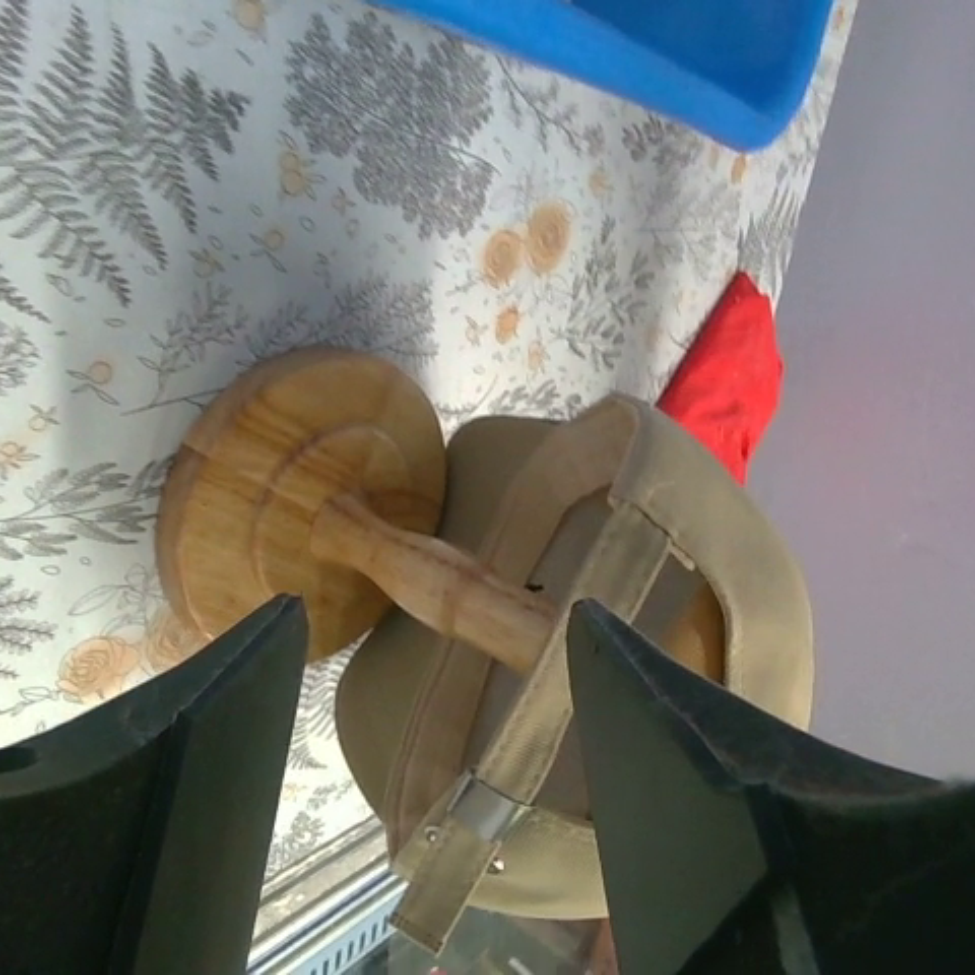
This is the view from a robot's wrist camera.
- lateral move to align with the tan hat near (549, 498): Right: 0.044 m
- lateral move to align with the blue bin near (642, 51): Right: 0.065 m
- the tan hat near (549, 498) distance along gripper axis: 0.127 m
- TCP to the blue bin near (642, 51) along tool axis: 0.188 m
